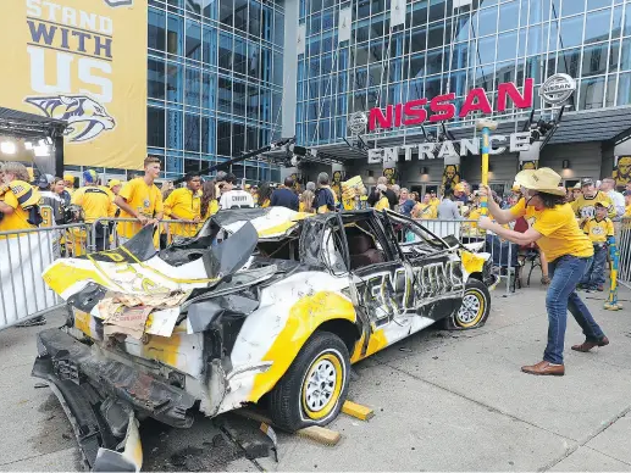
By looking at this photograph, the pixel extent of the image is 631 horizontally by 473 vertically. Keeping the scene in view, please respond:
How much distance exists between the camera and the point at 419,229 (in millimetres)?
4783

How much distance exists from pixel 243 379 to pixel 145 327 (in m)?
0.63

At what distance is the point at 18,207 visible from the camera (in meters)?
5.15

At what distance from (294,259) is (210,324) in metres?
1.56

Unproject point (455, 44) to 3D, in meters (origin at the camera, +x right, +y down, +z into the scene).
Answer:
(7.95, -10.88, 24.87)

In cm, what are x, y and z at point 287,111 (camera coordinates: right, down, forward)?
(-217, -963, 3373)

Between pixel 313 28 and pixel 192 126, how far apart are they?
39.7ft

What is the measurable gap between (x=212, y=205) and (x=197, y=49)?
24109 mm

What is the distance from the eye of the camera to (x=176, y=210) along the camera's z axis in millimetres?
6962

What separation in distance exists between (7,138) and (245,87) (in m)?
19.4

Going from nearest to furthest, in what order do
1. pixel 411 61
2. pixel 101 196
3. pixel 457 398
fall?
pixel 457 398 < pixel 101 196 < pixel 411 61

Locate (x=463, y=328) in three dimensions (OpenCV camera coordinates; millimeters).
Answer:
(1770, 1106, 5265)

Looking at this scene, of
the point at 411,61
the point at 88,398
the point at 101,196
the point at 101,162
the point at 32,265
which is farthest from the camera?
the point at 411,61

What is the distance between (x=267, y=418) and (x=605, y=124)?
1851cm

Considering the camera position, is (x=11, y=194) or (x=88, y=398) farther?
(x=11, y=194)

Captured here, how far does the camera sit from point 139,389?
8.33ft

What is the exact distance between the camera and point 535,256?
8.18m

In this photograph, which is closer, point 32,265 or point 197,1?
point 32,265

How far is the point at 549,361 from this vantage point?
4.06m

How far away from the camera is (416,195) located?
14537 millimetres

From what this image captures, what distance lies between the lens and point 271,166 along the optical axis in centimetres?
3194

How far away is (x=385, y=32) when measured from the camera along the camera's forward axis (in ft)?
92.0
